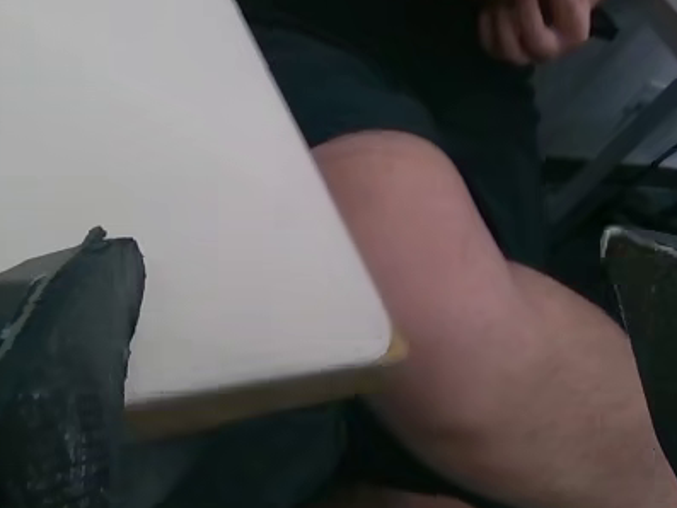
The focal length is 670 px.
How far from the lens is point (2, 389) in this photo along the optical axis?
6.0cm

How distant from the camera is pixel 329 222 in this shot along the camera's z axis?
0.152 meters

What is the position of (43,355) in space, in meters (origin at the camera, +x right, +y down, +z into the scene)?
(-0.029, 0.010, 0.065)

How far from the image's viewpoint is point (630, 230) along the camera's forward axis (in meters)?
0.099

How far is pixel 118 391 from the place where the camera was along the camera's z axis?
86mm

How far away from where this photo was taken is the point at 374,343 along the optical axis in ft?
0.441

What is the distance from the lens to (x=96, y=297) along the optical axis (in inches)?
3.18

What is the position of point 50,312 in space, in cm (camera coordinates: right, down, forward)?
(-3.0, 0.6, 6.9)

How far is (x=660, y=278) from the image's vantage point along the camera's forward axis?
89mm

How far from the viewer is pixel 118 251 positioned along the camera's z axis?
0.299 feet

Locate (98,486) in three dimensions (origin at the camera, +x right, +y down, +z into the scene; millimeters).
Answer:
(-27, 26, 74)

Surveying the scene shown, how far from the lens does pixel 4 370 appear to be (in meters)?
0.061
